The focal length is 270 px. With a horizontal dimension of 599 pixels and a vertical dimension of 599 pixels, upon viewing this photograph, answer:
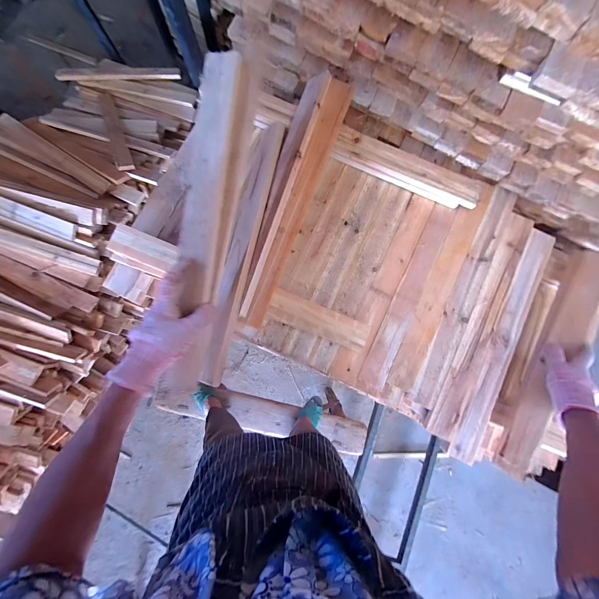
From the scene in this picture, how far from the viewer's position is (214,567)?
0.759 ft

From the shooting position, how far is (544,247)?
564mm

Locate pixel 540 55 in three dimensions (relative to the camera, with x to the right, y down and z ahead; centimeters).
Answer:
(33.6, -34.0, 37.7)

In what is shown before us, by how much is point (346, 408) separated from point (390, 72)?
1.634 metres

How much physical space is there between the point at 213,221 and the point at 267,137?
0.266 metres

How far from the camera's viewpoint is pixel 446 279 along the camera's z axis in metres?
0.559

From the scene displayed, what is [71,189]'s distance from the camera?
93.0cm

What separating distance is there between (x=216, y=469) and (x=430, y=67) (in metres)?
0.874

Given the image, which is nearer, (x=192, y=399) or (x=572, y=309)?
(x=572, y=309)

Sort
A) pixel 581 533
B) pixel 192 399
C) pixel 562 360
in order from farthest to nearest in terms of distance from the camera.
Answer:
pixel 192 399 → pixel 562 360 → pixel 581 533

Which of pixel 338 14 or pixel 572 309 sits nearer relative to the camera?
pixel 338 14

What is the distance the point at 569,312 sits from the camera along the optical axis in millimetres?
546

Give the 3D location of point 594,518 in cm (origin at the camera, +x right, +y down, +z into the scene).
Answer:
(34.9, 25.8, 32.0)

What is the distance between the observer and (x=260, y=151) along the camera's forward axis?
0.543 meters

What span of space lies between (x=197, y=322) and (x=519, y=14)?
55.5cm

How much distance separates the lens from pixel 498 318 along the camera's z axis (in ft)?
1.791

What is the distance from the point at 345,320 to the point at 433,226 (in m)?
0.285

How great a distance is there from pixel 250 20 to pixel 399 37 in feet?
0.885

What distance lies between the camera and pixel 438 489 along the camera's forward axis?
165.4 cm

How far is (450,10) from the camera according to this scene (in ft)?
1.214

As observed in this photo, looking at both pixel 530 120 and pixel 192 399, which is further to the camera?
pixel 192 399

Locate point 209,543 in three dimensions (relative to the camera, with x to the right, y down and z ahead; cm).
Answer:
(-8.7, 23.5, 26.1)

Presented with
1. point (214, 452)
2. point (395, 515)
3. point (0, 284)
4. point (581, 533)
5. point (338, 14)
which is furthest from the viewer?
point (395, 515)
